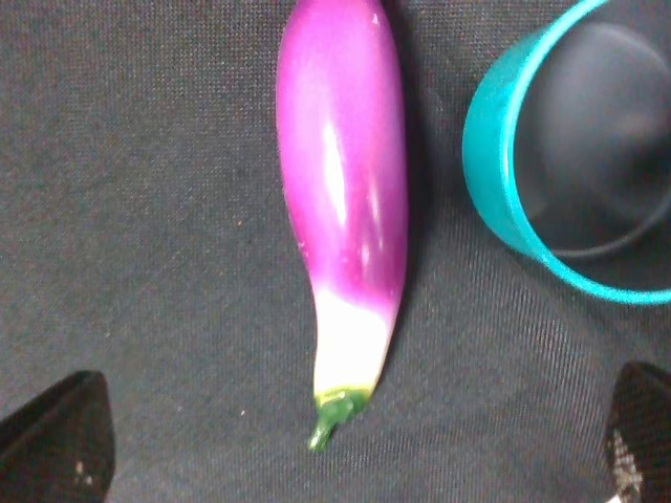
Say the depth of pixel 468,315. Measure in inches. Roughly is fine. Use a full sentence. -> From the viewpoint of this photo, pixel 468,315 is 12 in away.
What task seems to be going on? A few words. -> Possibly picking up the eggplant
distance camera the eggplant at 347,200
Measure in inches. Roughly is fine. Use a full sentence. -> Relative to the camera, the eggplant at 347,200 sits at a depth of 9 in.
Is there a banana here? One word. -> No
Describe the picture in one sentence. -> A shiny purple eggplant with a white end and green stem lies on dark fabric beside a teal, cup-like container, with dark gripper fingers at the lower edges.
Out of pixel 98,55 and pixel 522,440, which one is the farther away? Use a full sentence. -> Comparing pixel 522,440 and pixel 98,55, the more distant object is pixel 522,440.
